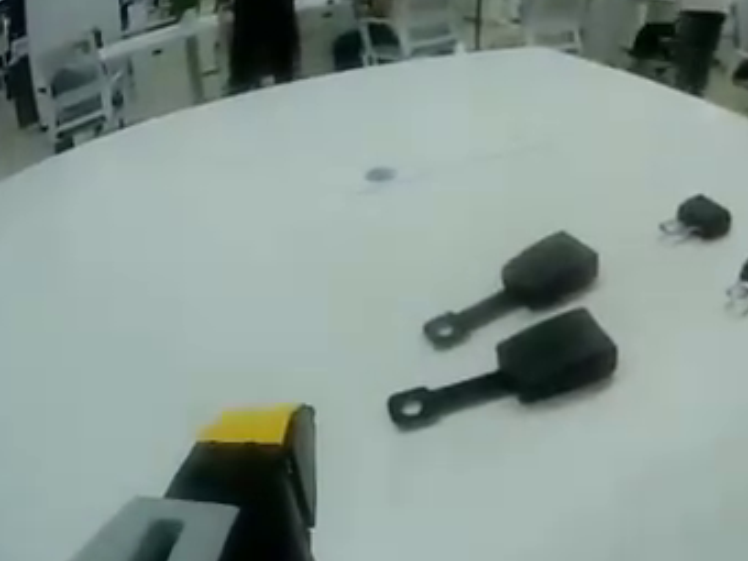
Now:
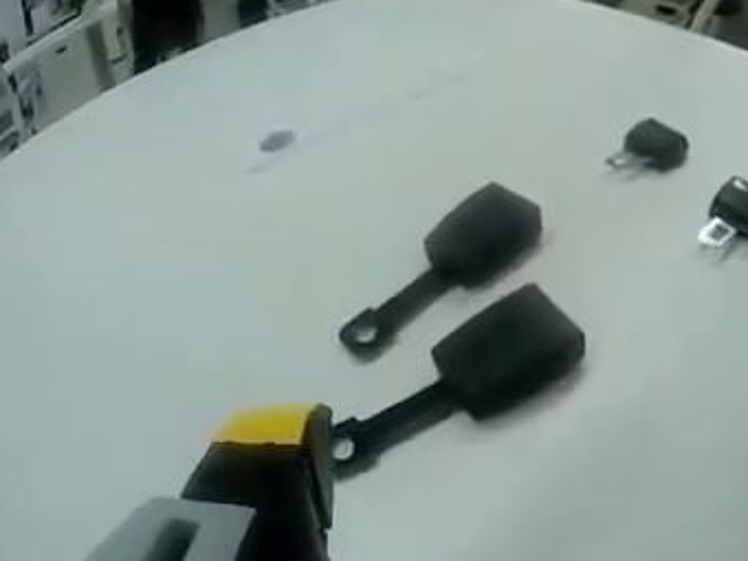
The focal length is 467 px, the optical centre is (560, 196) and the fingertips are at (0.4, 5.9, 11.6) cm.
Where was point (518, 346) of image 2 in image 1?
[565, 352]
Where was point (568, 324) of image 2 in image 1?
[606, 339]
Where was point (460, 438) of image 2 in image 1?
[510, 415]
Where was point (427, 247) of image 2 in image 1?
[503, 274]
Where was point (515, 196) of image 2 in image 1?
[579, 244]
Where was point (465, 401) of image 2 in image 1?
[516, 389]
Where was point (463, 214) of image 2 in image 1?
[535, 252]
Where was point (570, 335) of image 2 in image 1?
[607, 347]
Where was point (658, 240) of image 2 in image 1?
[694, 294]
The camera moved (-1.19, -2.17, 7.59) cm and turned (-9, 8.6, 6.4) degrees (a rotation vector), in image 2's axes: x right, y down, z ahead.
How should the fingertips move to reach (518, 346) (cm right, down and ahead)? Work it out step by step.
Same point in image 1: (565, 352)
Lens distortion: small
Corrected for the turn = (565, 352) rotated by (9, -8.6, -6.4) degrees = (509, 277)
Shift in y = 277 - 346 = -69 px
Pixels from centre = 277 - 196 = 81 px
Depth = (focal length · move down - pixels from centre · move ahead) / shift = (467 · (-2.17) - 81 · 7.59) / (-69) = (-1013.39 - 614.79) / (-69) = -1628.18 / (-69) = 23.6 cm
Right of the camera ≈ -2.2 cm
Down from the camera ≈ 7.8 cm
From the fingertips = (right, down, depth) - fingertips = (-2.2, 7.8, 23.6) - (0.4, 5.9, 11.6) = (-2.6, 1.9, 12.0) cm
Would closing now pinch that exact spot? no
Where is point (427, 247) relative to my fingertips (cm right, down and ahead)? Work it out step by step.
Same point in image 1: (503, 274)
Lens distortion: small
Corrected for the turn = (503, 274) rotated by (9, -8.6, -6.4) degrees = (437, 211)
Shift in y = 211 - 247 = -36 px
Pixels from centre = 211 - 196 = 15 px
Depth = (focal length · move down - pixels from centre · move ahead) / shift = (467 · (-2.17) - 15 · 7.59) / (-36) = (-1013.39 - 113.85) / (-36) = -1127.24 / (-36) = 31.3 cm
Right of the camera ≈ -9.2 cm
Down from the camera ≈ 3.5 cm
From the fingertips = (right, down, depth) - fingertips = (-9.2, 3.5, 31.3) - (0.4, 5.9, 11.6) = (-9.6, -2.4, 19.7) cm
Would closing now pinch that exact spot? no
